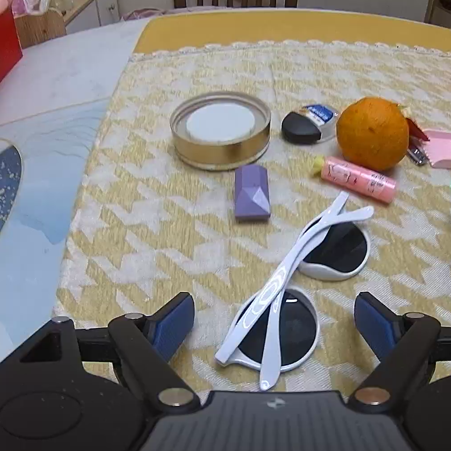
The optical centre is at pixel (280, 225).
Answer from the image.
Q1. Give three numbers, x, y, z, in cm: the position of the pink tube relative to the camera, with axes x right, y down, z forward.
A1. (5.3, -2.8, 22.1)

